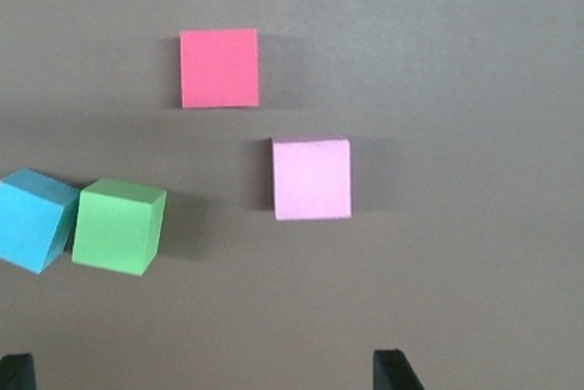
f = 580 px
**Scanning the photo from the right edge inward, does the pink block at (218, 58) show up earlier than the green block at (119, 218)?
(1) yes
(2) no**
1

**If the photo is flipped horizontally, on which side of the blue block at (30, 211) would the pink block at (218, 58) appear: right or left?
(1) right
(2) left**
2

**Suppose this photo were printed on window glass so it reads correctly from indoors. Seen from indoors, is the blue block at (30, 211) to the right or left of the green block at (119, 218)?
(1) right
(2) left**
2

